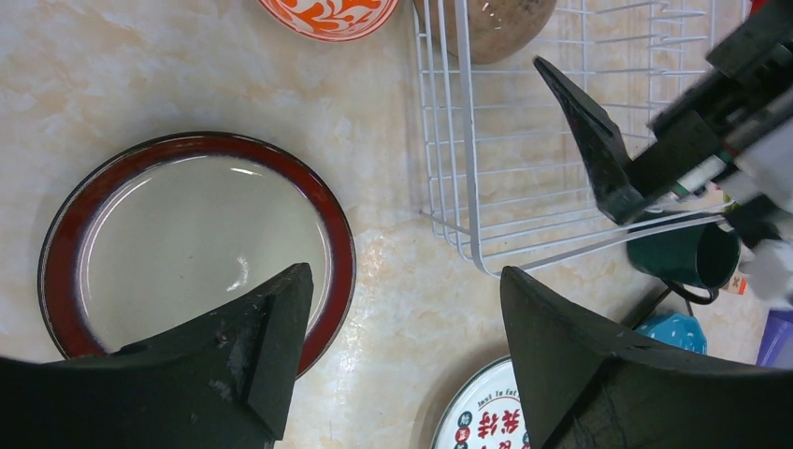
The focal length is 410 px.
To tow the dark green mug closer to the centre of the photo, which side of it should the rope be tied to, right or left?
left
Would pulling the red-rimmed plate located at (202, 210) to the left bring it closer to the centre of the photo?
no
